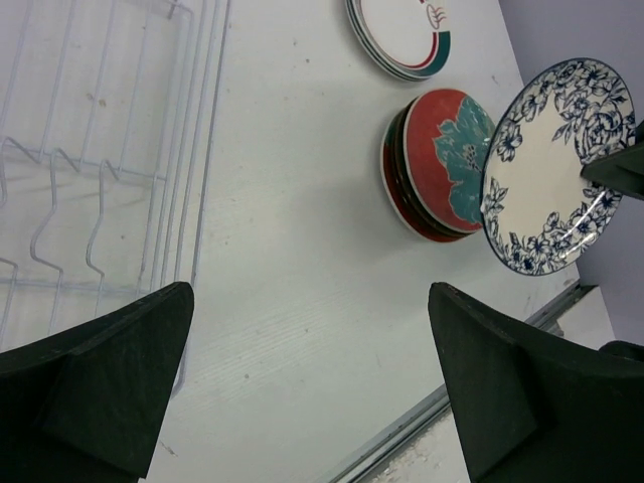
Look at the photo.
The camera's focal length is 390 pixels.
Question: Which one is closer to the lens, the spot at (x=290, y=71) or the flowered plate at pixel (x=555, y=166), in this image?
(A) the spot at (x=290, y=71)
(B) the flowered plate at pixel (x=555, y=166)
Answer: B

Question: distance camera the spot at (x=547, y=161)
(A) 7.0 cm
(B) 12.6 cm
(C) 40.3 cm
(D) 22.5 cm
Answer: C

Question: Judging by depth only, is the spot at (x=441, y=465) nearer to the viewer than the spot at (x=589, y=46)?
(A) No
(B) Yes
Answer: B

